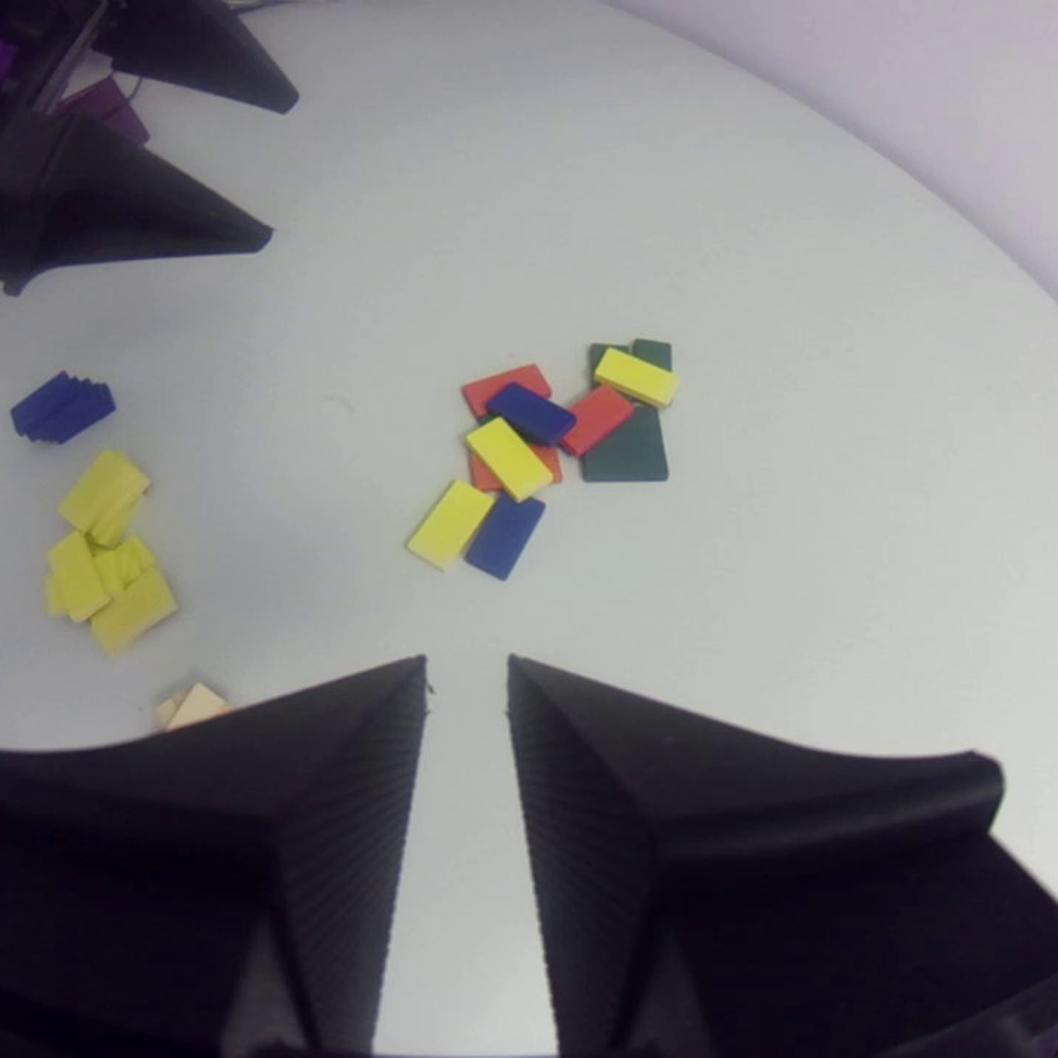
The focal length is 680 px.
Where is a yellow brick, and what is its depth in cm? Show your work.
Location: (459, 512)
Opposite edges: (425, 559), (476, 489)
Size in pixels = √((476 - 425)² + (559 - 489)²) = 87 px
Actual size ≈ 4.1 cm
Depth = focal length · actual size / size in pixels = 680 · 4.1 / 87 = 32.0 cm
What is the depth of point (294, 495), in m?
0.32
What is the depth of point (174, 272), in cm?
40.8
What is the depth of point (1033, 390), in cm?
35.8
